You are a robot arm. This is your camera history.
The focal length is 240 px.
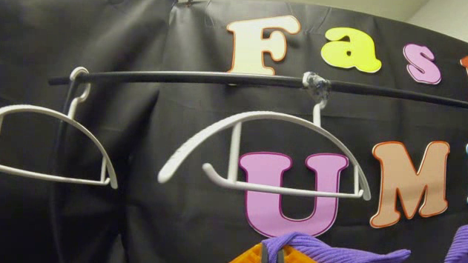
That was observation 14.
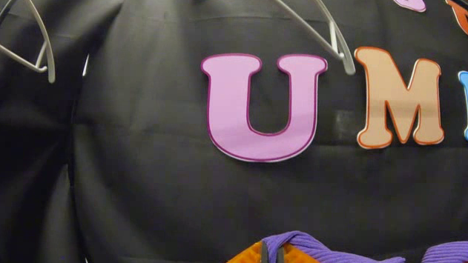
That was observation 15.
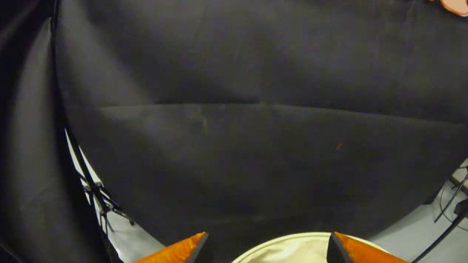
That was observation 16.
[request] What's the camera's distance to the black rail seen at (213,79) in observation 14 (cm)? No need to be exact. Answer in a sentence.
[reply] The z-distance from the camera to the black rail seen at (213,79) in observation 14 is 30cm.
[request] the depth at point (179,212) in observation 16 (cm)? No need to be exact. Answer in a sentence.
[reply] From the look of it, point (179,212) in observation 16 is 59cm from the camera.
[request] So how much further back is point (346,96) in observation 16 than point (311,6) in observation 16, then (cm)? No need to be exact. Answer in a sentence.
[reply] From the viewpoint, point (346,96) in observation 16 is farther than point (311,6) in observation 16 by approximately 9cm.
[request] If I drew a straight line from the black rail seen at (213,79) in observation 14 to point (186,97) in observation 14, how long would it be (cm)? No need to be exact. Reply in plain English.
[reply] Straight-line distance, the black rail seen at (213,79) in observation 14 to point (186,97) in observation 14: 43cm.
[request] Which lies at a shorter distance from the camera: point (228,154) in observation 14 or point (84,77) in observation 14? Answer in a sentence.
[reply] From the camera's viewpoint, the closer of point (228,154) in observation 14 and point (84,77) in observation 14 is point (84,77) in observation 14.
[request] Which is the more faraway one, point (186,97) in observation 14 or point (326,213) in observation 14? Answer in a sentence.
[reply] Comparing how far point (186,97) in observation 14 and point (326,213) in observation 14 are from the camera, the farther is point (186,97) in observation 14.
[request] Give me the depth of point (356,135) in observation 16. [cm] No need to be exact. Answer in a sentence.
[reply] The image puts point (356,135) in observation 16 at a depth of 50cm.
